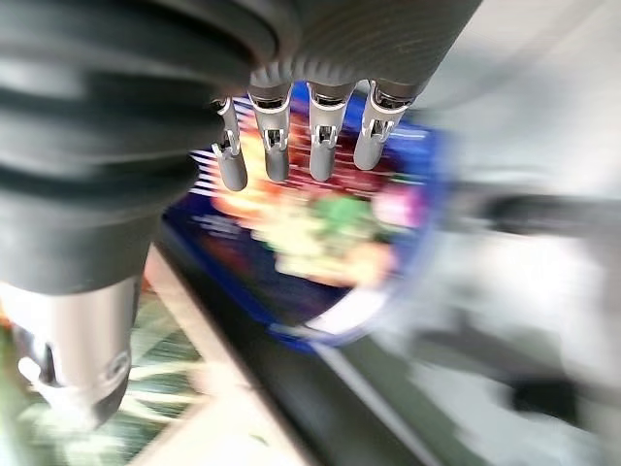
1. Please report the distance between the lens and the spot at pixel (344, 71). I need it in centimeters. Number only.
8.7
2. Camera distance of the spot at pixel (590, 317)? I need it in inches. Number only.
21.4
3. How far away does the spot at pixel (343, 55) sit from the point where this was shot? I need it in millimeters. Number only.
80
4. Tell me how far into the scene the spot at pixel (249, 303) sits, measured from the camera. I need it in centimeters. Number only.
43.9
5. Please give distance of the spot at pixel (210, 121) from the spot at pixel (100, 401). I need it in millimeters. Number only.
71
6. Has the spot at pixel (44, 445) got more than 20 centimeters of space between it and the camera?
Yep
